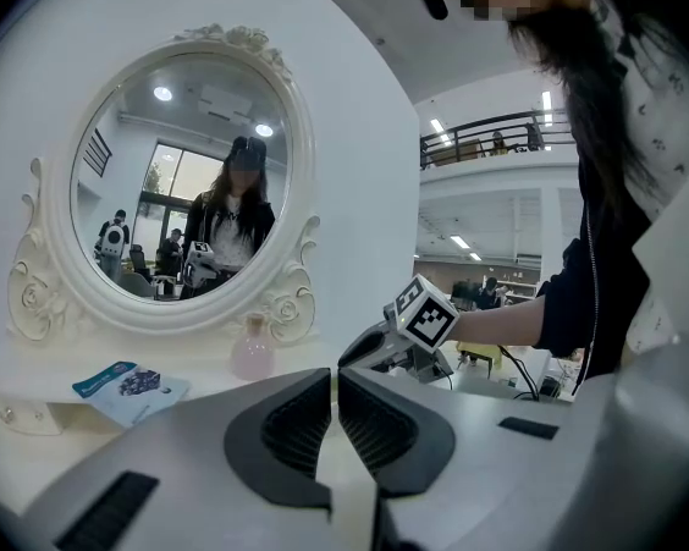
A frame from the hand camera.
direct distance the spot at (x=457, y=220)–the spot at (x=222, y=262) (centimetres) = 435.8
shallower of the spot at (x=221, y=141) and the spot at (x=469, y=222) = spot at (x=221, y=141)
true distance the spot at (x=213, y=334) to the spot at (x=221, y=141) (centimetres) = 39.8
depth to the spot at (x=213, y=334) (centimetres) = 29.4
